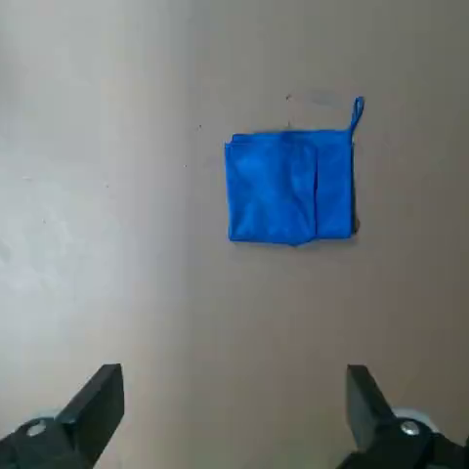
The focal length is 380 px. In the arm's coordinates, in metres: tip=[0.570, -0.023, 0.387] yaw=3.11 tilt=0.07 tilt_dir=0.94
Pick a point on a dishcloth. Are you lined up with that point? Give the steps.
Dishcloth: at (290, 187)
Going straight down, the gripper lands at: (263, 229)
Gap right in the image: about 0.036 m
Gap up in the image: about 0.057 m
Image right, in the arm's axes = (cos(yaw), sin(yaw)) = (cos(3.11), sin(3.11)) = (-1.000, 0.032)
Image up, in the arm's axes = (-sin(yaw), cos(yaw)) = (-0.032, -1.000)
Move = gap right * image right + gap up * image up = 0.036 * (-1.000, 0.032) + 0.057 * (-0.032, -1.000) = (-0.038, -0.056) m
New position = tip + move = (0.570, -0.023) + (-0.038, -0.056) = (0.532, -0.079) m
Length of the move = sqrt((-0.038)^2 + (-0.056)^2) = 0.068 m
Lined up (within 0.02 m)? 0.068 >= 0.02, so no
